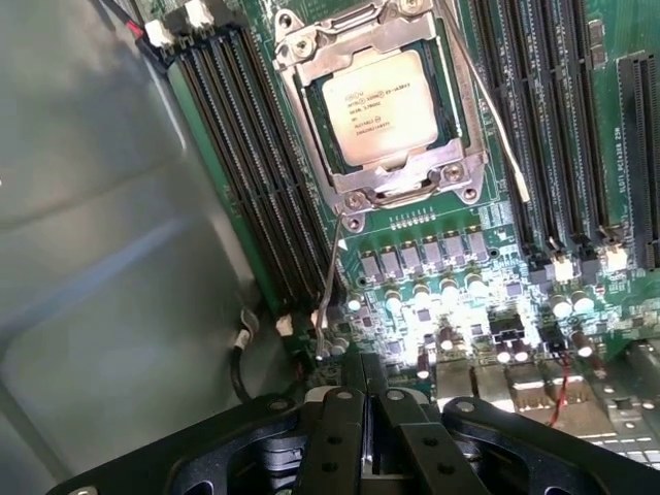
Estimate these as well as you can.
Find the distance between the cpu near column 378, row 106 and the camera. Tell me briefly.
=> Close to 6.8 inches.
Quick one: the point at column 295, row 210 or the point at column 153, row 303, which is farther out from the camera? Answer in a sentence.
=> It would be the point at column 295, row 210.
Find the distance between the cpu near column 378, row 106 and the point at column 263, row 60. Tell me briefly.
=> Close to 2.2 inches.
Depth-wise, the point at column 348, row 85 or the point at column 238, row 167: which comes first? Answer in a sentence.
=> The point at column 348, row 85 is in front.
distance camera the point at column 593, row 389
Tell me briefly.
=> About 7.8 inches.
